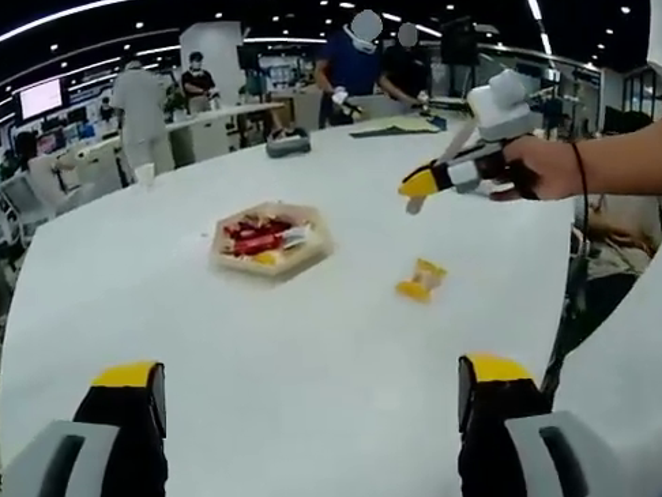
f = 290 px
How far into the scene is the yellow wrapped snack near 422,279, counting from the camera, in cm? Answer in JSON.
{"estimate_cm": 39}

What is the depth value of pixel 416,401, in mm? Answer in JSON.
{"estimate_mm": 254}

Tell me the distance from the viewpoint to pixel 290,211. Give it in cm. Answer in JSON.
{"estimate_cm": 56}

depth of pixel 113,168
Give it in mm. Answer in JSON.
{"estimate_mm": 1981}

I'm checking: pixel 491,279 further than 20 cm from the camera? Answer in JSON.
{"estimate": true}

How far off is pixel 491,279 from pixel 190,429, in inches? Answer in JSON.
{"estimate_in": 17}

